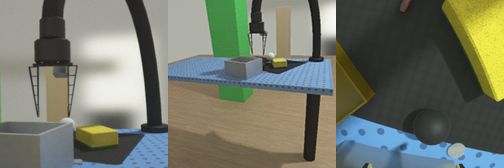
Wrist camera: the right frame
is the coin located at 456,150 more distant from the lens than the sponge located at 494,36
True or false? True
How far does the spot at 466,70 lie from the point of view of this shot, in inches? Looks like 7.0 inches.
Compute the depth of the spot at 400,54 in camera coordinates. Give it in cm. Somewhere near 17.2 centimetres.
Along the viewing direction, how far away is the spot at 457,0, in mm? Its depth is about 124 millimetres.
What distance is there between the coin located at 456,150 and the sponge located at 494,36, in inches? Around 5.7 inches, point to point.
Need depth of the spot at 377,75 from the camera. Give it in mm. Its depth is about 176 millimetres.
